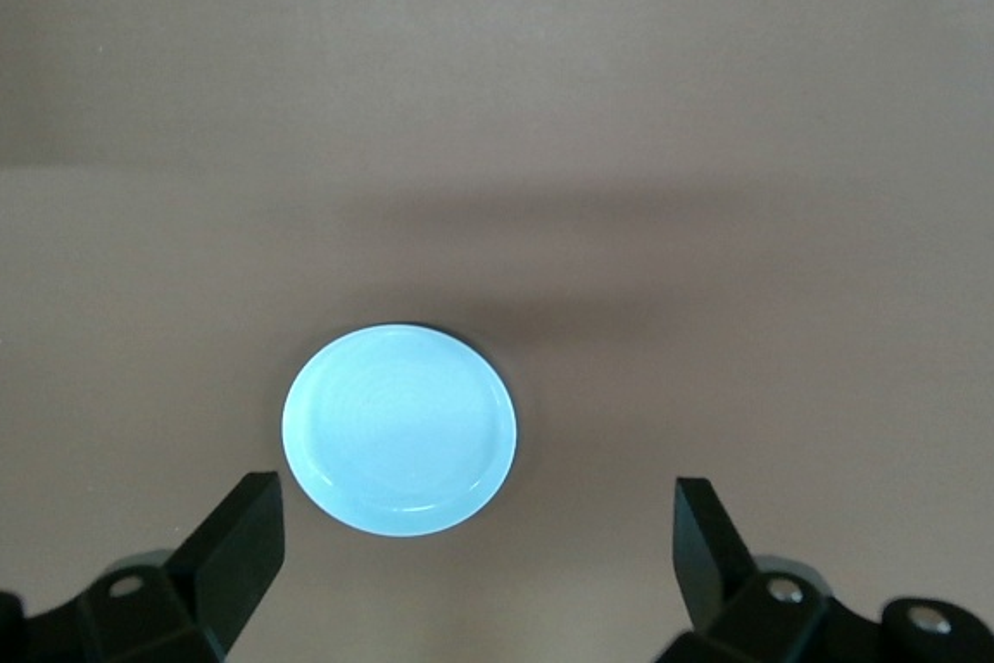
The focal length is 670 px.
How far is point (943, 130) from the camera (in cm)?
51.4
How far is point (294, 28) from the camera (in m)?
0.480
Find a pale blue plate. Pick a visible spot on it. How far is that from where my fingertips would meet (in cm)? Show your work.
Where the fingertips would meet: pixel (485, 494), depth ~ 16.4 cm
Pale blue plate: pixel (399, 422), depth ~ 54.6 cm
Ahead = object depth - fingertip depth = 54.6 - 16.4 = 38.2 cm
Right of the fingertips ~ -9.5 cm
Down from the fingertips ~ 8.0 cm
Total distance = sqrt(ahead**2 + right**2 + down**2) = sqrt(38.2**2 + (-9.5)**2 + 8.0**2) = 40.2 cm
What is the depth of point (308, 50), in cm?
48.4
